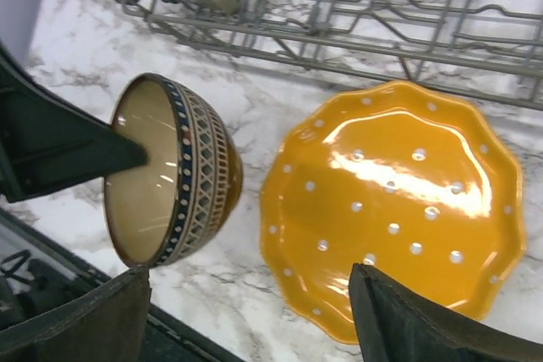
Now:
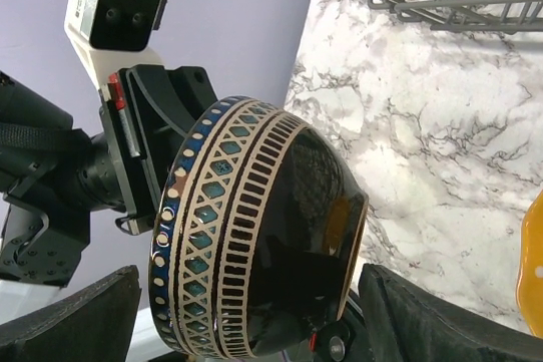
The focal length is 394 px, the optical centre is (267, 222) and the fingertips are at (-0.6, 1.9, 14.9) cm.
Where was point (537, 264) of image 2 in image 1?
[271, 224]
